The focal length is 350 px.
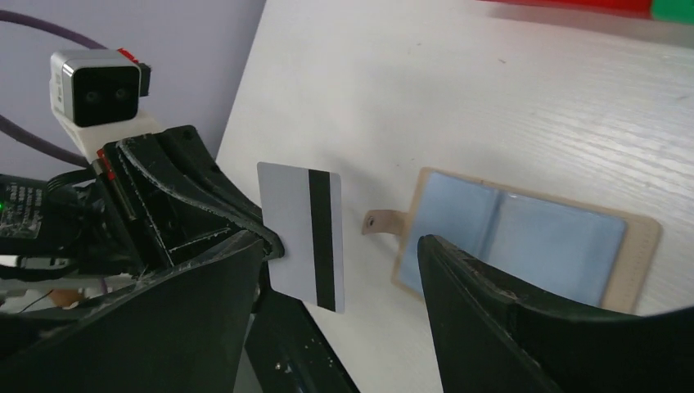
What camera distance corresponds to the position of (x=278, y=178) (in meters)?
0.197

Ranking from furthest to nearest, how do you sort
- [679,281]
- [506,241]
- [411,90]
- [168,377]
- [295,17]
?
[295,17], [411,90], [506,241], [679,281], [168,377]

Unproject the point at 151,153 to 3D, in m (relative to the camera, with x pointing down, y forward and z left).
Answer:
(-0.027, 0.226, 0.124)

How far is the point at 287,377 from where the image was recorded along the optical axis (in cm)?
40.7

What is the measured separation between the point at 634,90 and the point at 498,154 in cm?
8.1

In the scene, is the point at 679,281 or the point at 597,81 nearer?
the point at 679,281

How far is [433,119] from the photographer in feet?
0.979

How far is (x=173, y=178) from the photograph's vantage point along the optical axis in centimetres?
22.2

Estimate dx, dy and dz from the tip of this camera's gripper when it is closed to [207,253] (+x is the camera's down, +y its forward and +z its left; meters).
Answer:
(0.000, -0.041, 0.040)

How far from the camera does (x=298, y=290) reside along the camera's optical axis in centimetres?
21.5

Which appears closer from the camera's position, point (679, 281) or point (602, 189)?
point (679, 281)

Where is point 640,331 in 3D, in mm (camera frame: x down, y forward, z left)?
(16, 41, -35)

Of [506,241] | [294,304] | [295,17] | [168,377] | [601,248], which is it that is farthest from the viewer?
[295,17]

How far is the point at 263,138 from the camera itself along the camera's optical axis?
54.9cm

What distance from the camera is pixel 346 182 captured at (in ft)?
1.240

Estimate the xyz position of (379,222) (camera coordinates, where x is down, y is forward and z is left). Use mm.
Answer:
(23, 293, -29)

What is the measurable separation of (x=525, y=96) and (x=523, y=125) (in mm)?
20

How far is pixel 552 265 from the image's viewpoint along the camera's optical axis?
0.695ft

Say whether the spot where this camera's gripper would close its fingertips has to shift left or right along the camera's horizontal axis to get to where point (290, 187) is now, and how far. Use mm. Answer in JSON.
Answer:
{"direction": "left", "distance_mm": 27}

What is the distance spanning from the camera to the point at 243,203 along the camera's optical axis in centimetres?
22.7

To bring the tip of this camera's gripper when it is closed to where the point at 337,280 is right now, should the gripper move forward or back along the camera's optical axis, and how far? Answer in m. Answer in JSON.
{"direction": "forward", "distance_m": 0.050}

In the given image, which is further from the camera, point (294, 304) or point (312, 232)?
point (294, 304)

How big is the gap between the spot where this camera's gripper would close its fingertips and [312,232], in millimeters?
49

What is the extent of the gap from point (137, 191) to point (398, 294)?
214 millimetres

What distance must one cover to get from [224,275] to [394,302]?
229 mm

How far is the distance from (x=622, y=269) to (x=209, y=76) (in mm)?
689

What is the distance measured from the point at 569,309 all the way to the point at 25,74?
747mm
